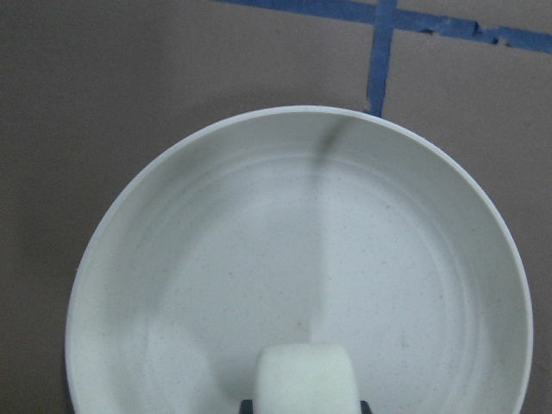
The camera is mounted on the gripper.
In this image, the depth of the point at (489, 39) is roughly 20.1 centimetres.
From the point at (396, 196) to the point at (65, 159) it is 15.7 centimetres.
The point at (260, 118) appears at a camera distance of 16.7 centimetres.
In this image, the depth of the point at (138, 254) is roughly 17.9 centimetres.
